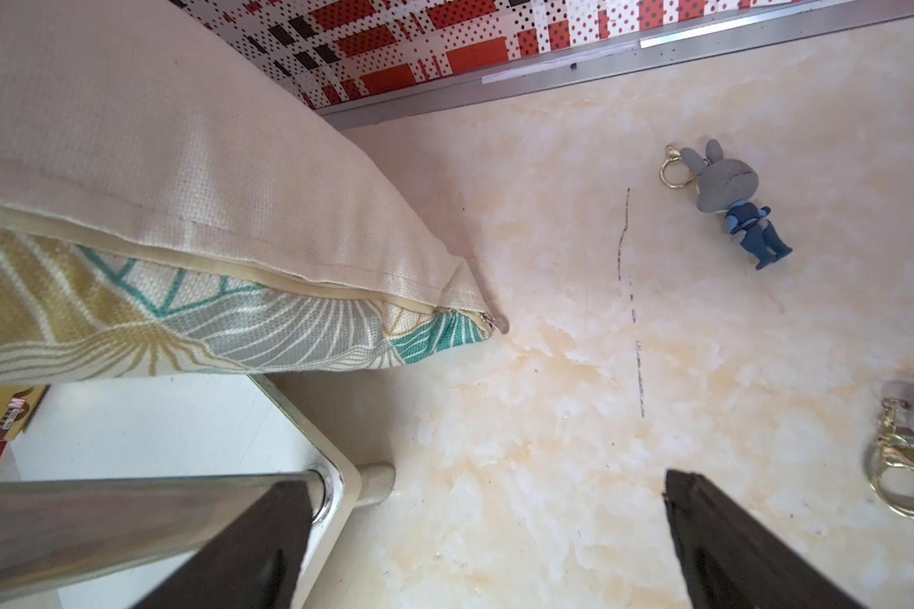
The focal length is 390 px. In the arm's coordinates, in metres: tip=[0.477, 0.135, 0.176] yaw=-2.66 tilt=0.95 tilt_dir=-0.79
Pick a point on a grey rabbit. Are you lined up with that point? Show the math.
Grey rabbit: pixel (725, 198)
Where the gripper would land, going straight down: (590, 492)
Error right in the picture ≈ 0.098 m
Error up in the picture ≈ 0.149 m
Picture right, in the arm's axes = (cos(yaw), sin(yaw)) = (cos(-2.66), sin(-2.66)) = (-0.886, -0.463)
Picture up, in the arm's axes = (-sin(yaw), cos(yaw)) = (0.463, -0.886)
Move = error right × picture right + error up × picture up = 0.098 × (-0.886, -0.463) + 0.149 × (0.463, -0.886) = (-0.018, -0.177) m
Goal = tip + move = (0.477, 0.135) + (-0.018, -0.177) = (0.459, -0.042) m
Distance to move = √((-0.018)² + (-0.177)²) = 0.178 m
Lined up (within 0.02 m)? 0.178 ≥ 0.02, so no
